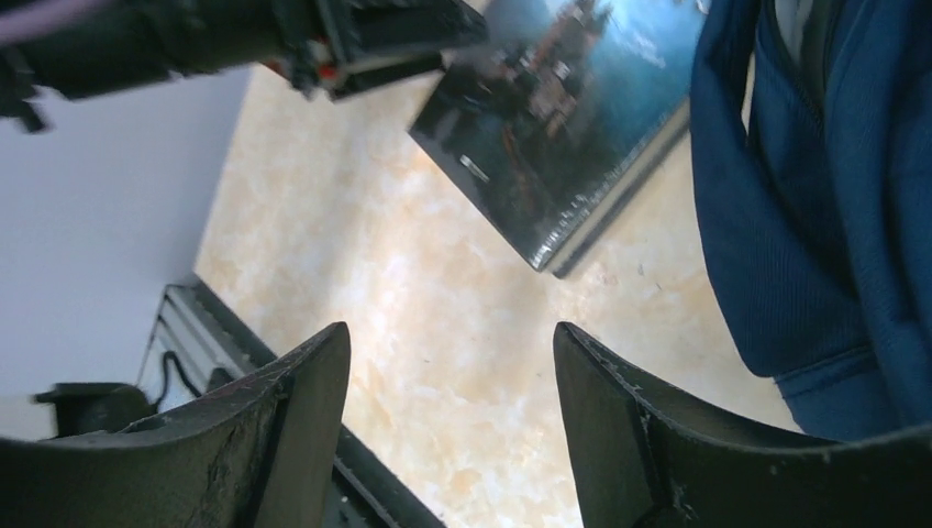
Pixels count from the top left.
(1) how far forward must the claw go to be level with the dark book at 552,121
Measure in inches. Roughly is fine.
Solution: 5 in
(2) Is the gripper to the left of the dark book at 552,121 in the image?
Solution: yes
